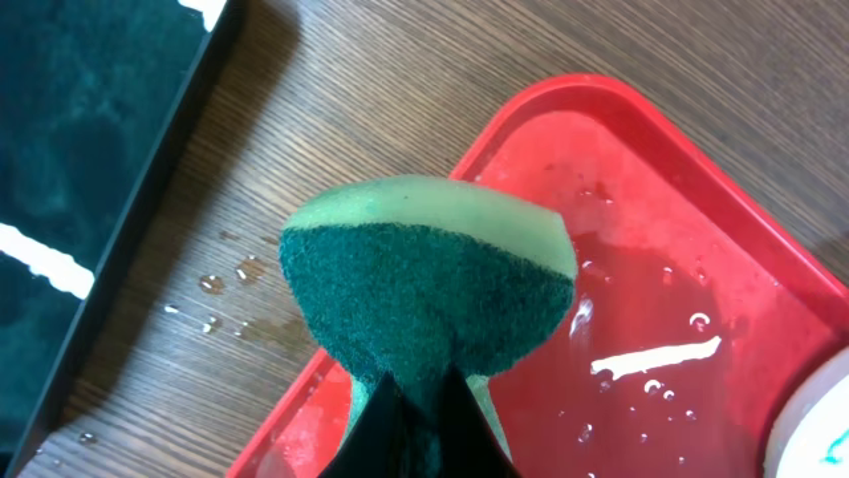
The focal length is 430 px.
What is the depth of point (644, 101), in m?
0.187
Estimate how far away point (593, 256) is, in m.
0.217
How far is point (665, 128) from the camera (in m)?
0.190
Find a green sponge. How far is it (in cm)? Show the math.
Location: (429, 263)
Edges: (294, 290), (560, 322)
Apparent size = √((560 - 294)² + (322 - 290)²) = 268 px
Physical size ≈ 5.8 cm
Distance from the camera = focal length × physical size / apparent size = 430 × 5.8 / 268 = 9.3 cm
